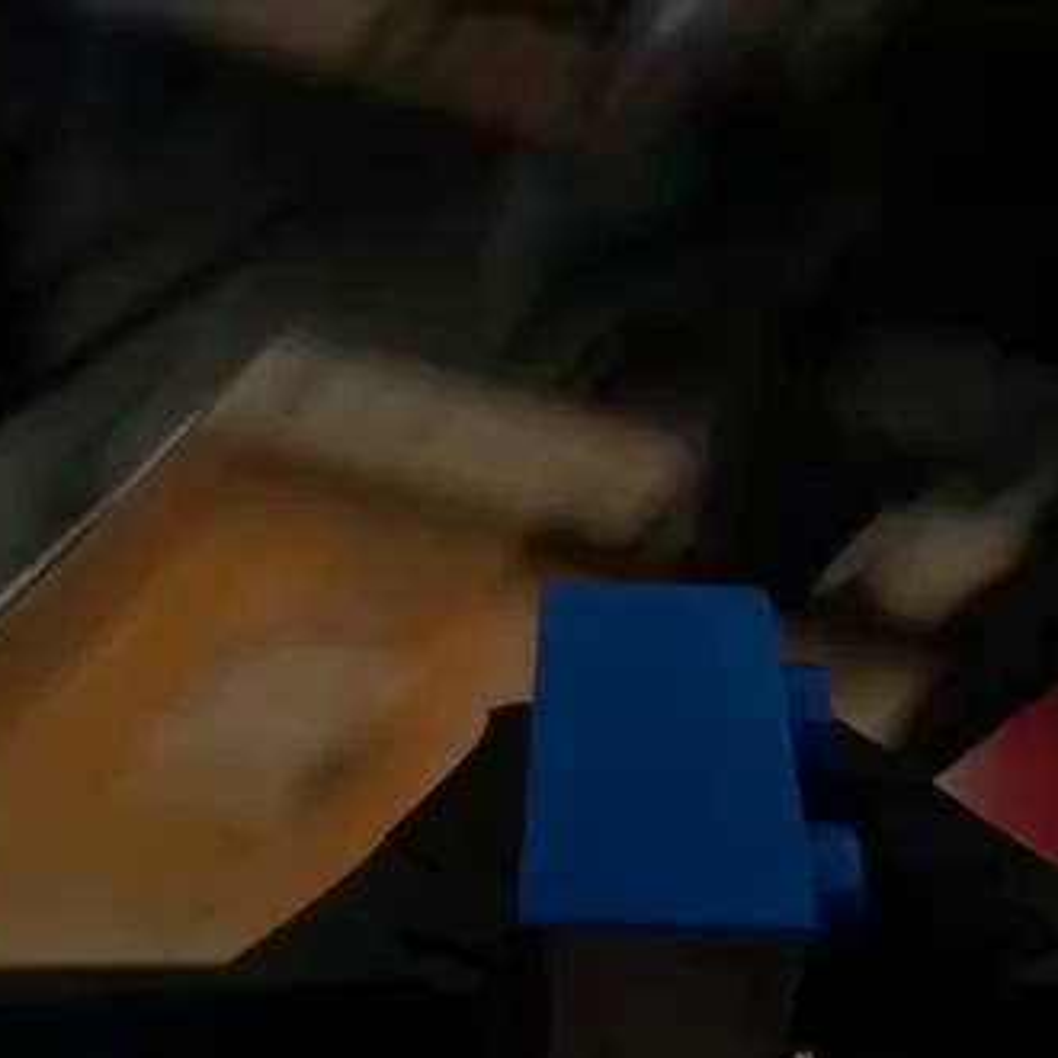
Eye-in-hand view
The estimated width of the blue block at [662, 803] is 2 centimeters.
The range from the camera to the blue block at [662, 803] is 7 centimeters.
